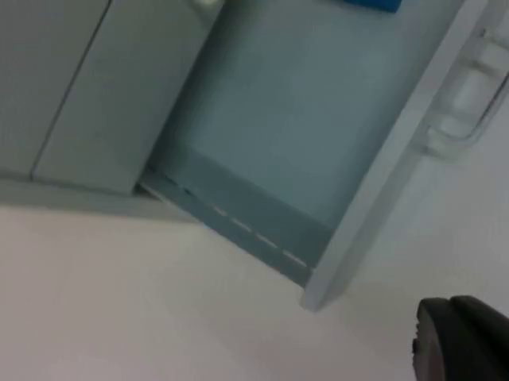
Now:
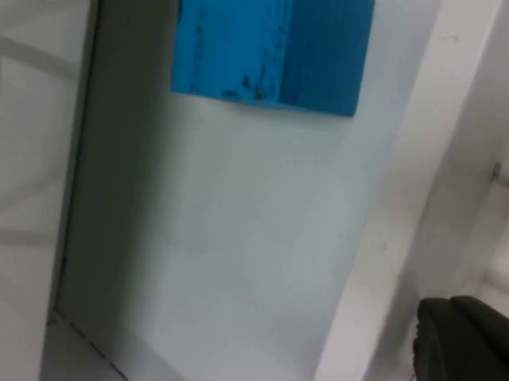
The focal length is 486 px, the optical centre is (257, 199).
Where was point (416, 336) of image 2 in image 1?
on the gripper
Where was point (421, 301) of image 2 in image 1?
on the gripper
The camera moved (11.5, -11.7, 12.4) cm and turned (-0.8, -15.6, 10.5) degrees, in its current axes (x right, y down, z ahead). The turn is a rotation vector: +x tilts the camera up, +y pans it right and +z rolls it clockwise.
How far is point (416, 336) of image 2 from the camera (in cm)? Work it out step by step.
Match in image 1: it moves with the camera, so can't triangulate
Estimated depth ≈ 12.0 cm
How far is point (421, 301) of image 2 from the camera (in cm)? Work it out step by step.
Match in image 1: it moves with the camera, so can't triangulate
Estimated depth ≈ 11.7 cm
